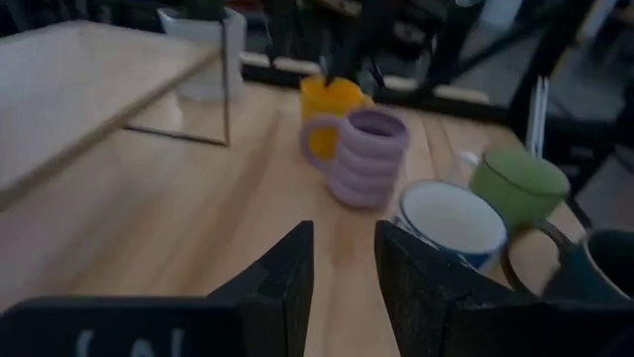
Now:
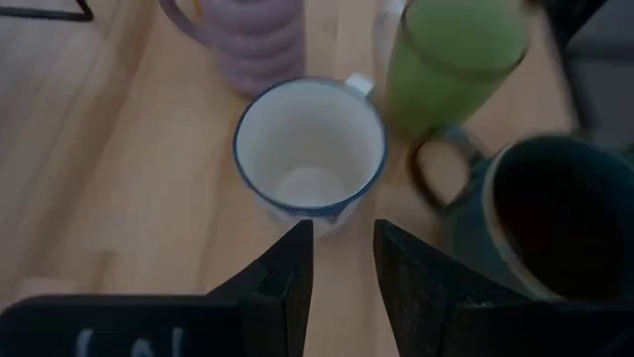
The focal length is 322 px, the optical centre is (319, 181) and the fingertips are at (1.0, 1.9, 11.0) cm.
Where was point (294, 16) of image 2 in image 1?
[398, 154]
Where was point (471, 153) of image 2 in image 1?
[559, 239]
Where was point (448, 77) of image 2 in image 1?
[524, 192]
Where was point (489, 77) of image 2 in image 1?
[554, 195]
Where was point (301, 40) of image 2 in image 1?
[395, 175]
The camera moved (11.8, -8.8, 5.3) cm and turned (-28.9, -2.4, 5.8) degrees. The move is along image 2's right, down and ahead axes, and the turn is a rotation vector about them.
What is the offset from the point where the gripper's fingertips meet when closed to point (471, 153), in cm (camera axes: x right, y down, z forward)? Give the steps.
Same point in image 1: (559, 239)
Lens distortion: small
With the camera's turn undone = (559, 239) rotated by (28.9, 2.4, -5.8) degrees = (593, 43)
Parallax in x = 593 − 471 = 122 px
Pixels from centre = 593 − 319 = 274 px
Depth = (focal length × move right − pixels from centre × move ahead) ÷ parallax = (322 × 11.8 − 274 × 5.3) ÷ 122 = (3799.6 − 1452.2) ÷ 122 = 2347.4 ÷ 122 = 19.2 cm
Right of the camera = (x − centre x) × depth ÷ focal length = (471 − 319) × 19.2 ÷ 322 = 9.1 cm
Down from the camera = (y − centre y) × depth ÷ focal length = (153 − 181) × 19.2 ÷ 322 = -1.7 cm
From the fingertips = (right, down, depth) − fingertips = (9.1, -1.7, 19.2) − (1.0, 1.9, 11.0) = (8.1, -3.6, 8.2) cm
Would the fingertips close on that exact spot? no
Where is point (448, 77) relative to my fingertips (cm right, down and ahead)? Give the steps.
Same point in image 1: (524, 192)
Lens distortion: small
With the camera's turn undone = (524, 192) rotated by (28.9, 2.4, -5.8) degrees = (566, -12)
Parallax in x = 566 − 448 = 118 px
Pixels from centre = 566 − 319 = 247 px
Depth = (focal length × move right − pixels from centre × move ahead) ÷ parallax = (322 × 11.8 − 247 × 5.3) ÷ 118 = (3799.6 − 1309.1) ÷ 118 = 2490.5 ÷ 118 = 21.1 cm
Right of the camera = (x − centre x) × depth ÷ focal length = (448 − 319) × 21.1 ÷ 322 = 8.5 cm
Down from the camera = (y − centre y) × depth ÷ focal length = (77 − 181) × 21.1 ÷ 322 = -6.8 cm
From the fingertips = (right, down, depth) − fingertips = (8.5, -6.8, 21.1) − (1.0, 1.9, 11.0) = (7.5, -8.7, 10.1) cm
Would the fingertips close on that exact spot? no
